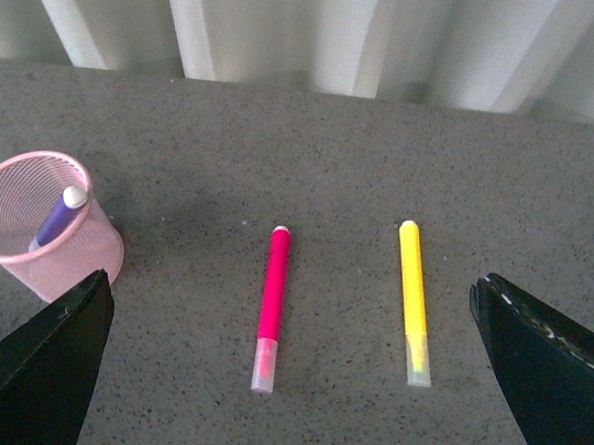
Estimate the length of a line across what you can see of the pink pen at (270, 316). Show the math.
Real size ≈ 13.0 cm
Opposite edges: (261, 391), (282, 226)
Apparent size = sqrt((282 - 261)^2 + (391 - 226)^2) = 166 px
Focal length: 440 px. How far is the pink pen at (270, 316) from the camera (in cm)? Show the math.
Distance = focal length * real size / apparent size = 440 * 13.0 / 166 = 34.5 cm
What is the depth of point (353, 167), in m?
0.424
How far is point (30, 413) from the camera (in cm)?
6.9
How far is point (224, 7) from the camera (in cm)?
43.5
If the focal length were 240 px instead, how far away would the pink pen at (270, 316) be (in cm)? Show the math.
Distance = focal length * real size / apparent size = 240 * 13.0 / 166 = 18.8 cm
